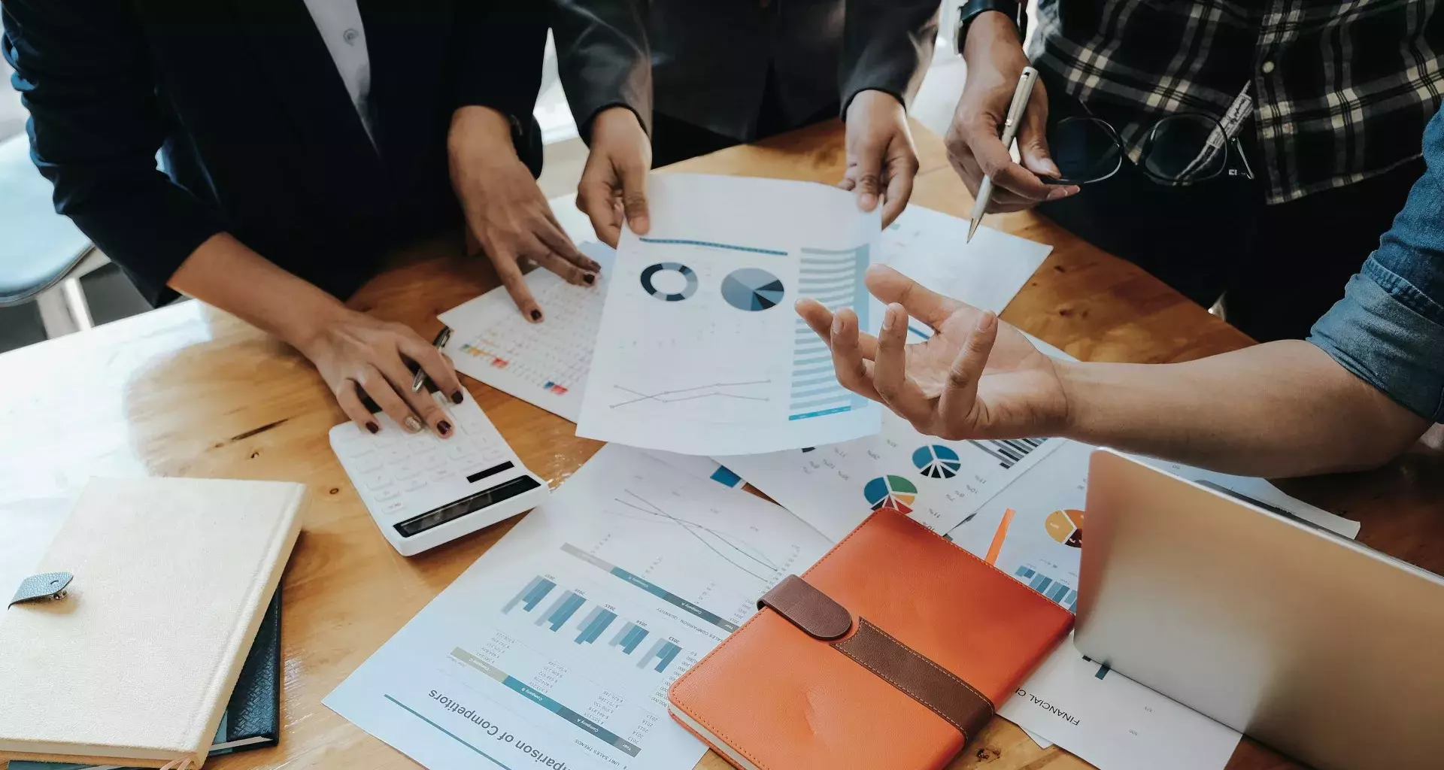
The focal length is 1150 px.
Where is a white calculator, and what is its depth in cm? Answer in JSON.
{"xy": [435, 478], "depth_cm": 67.5}
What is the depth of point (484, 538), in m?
0.654
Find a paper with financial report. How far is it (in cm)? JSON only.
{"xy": [729, 318], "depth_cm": 74.9}
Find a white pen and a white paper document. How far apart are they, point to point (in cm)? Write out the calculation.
White pen: pixel (1007, 142), depth ≈ 80.1 cm
White paper document: pixel (893, 476), depth ≈ 68.9 cm
Gap across the image ≈ 24.4 cm
Depth gap = 80.1 − 68.9 = 11.2 cm
Straight-line distance = √(gap across the image² + depth gap²) = √(24.4² + 11.2²) = 26.8 cm
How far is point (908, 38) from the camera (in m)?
0.922
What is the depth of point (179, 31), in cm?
72.3
